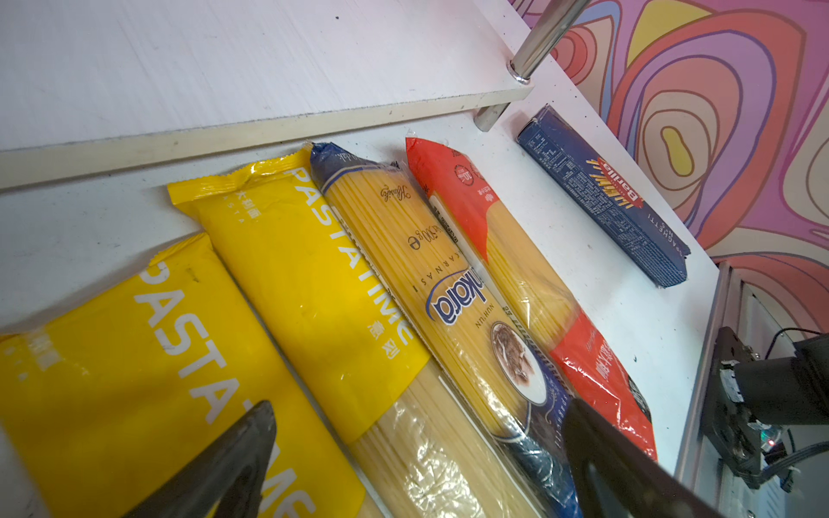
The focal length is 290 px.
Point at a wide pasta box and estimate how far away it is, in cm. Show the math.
Location: (594, 184)
Endpoints: (531, 120), (686, 278)
Size in the image = sqrt((686 - 531)**2 + (278 - 120)**2) = 221 px
Physical size ~ 26.9 cm
Depth = focal length * physical size / size in the image = 290 * 26.9 / 221 = 35.3 cm
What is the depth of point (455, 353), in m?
0.17
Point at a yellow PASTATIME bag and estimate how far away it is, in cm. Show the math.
Location: (349, 342)
Endpoints: (305, 380), (403, 318)
Size in the image = sqrt((403 - 305)**2 + (380 - 318)**2) = 116 px
Physical size ~ 6.1 cm
Depth = focal length * physical size / size in the image = 290 * 6.1 / 116 = 15.2 cm
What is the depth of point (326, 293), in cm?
16.2
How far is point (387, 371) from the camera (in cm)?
15.8
